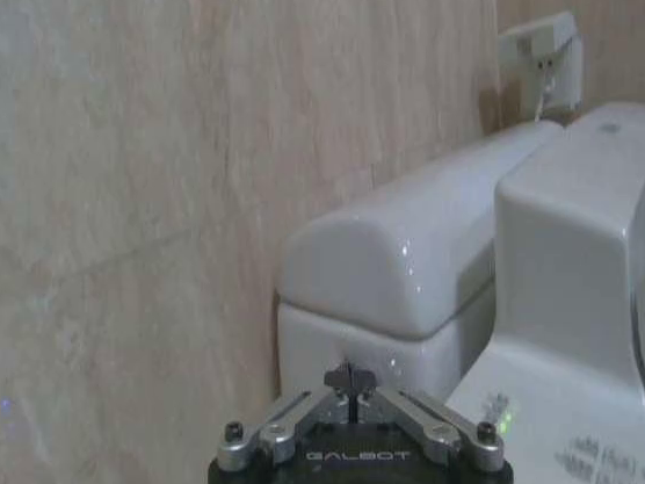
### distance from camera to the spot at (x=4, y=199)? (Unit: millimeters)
The depth is 232mm.

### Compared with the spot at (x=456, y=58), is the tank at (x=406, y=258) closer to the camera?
Yes.

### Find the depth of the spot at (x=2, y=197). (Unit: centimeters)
It's 23.2cm away.

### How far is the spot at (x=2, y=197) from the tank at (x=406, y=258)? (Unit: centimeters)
Roughly 25.5cm.

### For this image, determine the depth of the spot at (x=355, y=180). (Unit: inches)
About 18.4in from the camera.

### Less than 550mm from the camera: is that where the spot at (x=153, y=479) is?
Yes.

